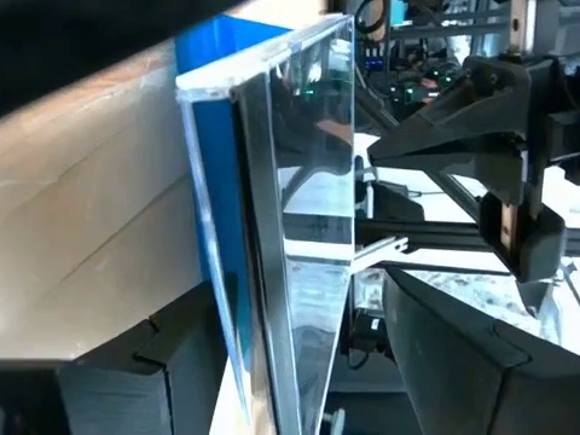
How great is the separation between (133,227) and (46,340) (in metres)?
0.042

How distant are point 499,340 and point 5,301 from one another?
0.102 meters

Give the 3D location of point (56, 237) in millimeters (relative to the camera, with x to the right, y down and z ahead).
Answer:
(-60, 5, 98)

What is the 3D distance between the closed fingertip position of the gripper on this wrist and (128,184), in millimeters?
67

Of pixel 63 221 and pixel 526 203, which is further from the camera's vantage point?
pixel 526 203

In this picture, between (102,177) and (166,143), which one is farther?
(166,143)

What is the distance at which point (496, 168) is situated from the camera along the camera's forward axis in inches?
8.32

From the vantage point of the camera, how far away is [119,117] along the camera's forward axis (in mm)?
117

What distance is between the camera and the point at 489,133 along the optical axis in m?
0.205

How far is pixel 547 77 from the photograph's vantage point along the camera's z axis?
0.603 ft

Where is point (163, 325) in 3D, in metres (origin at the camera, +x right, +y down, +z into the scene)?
(-0.023, 0.020, 0.071)

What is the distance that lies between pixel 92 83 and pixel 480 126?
0.178 m

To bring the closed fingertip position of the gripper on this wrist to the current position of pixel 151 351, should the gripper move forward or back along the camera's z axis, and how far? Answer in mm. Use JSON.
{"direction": "back", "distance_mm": 48}

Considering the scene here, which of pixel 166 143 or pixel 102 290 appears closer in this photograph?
pixel 102 290

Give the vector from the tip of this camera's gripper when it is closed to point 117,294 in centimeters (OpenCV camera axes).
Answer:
(-6.1, 0.4, 1.2)

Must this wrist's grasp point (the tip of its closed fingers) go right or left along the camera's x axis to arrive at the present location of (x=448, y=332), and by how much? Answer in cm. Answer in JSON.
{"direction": "right", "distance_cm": 2.3}

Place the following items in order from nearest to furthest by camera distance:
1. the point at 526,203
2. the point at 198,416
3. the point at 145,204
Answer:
the point at 198,416 < the point at 145,204 < the point at 526,203

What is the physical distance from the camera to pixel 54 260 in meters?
0.098

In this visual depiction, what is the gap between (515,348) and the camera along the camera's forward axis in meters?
0.064

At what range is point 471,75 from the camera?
8.57 inches

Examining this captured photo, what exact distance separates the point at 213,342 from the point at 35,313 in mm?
48

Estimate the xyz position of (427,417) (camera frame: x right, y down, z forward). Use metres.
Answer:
(0.029, 0.042, 0.082)

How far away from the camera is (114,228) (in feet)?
0.387

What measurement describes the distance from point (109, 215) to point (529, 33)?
0.682ft

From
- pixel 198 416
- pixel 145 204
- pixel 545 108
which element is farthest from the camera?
pixel 545 108

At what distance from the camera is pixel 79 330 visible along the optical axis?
107 mm
